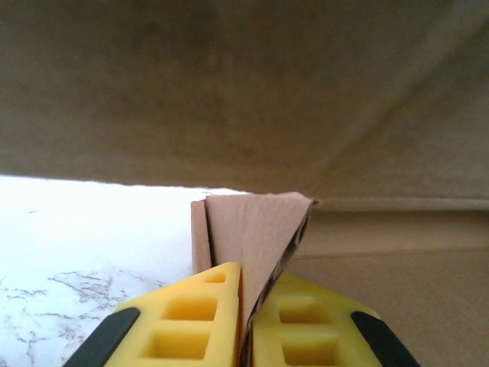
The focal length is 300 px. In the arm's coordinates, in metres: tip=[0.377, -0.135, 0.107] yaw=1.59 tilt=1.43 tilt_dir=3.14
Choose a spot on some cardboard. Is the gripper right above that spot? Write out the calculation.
Cardboard: pixel (415, 265)
Going straight down, the gripper lands: below the picture
Gap right in the picture ≈ 0.148 m
Gap up in the picture ≈ 0.089 m
Picture right, in the arm's axes = (cos(yaw), sin(yaw)) = (cos(1.59), sin(1.59)) = (-0.019, 1.000)
Picture up, in the arm's axes = (-sin(yaw), cos(yaw)) = (-1.000, -0.019)
Move = gap right · picture right + gap up · picture up = 0.148 · (-0.019, 1.000) + 0.089 · (-1.000, -0.019) = (-0.092, 0.146) m
Target = tip + move = (0.377, -0.135) + (-0.092, 0.146) = (0.285, 0.011) m
Length of the move = √((-0.092)² + 0.146²) = 0.173 m
Lined up (within 0.02 m)? 0.173 ≥ 0.02, so no
